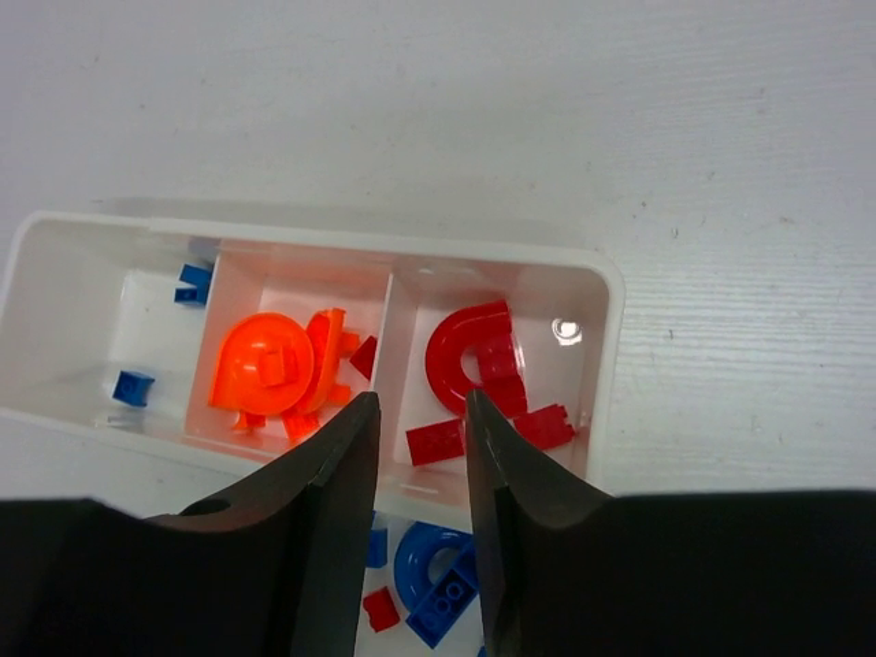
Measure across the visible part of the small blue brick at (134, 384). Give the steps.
Real size: about 1.8 cm
Endpoints: (127, 404), (138, 373)
Size in pixels = sqrt((138 - 127)^2 + (404 - 373)^2) = 33 px
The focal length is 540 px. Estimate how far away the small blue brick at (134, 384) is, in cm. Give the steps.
Distance = focal length * real size / size in pixels = 540 * 1.8 / 33 = 29.5 cm
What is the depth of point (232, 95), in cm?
31.5
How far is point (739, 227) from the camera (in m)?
0.227
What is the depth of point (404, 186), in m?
0.274
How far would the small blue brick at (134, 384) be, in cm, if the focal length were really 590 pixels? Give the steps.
Distance = focal length * real size / size in pixels = 590 * 1.8 / 33 = 32.2 cm
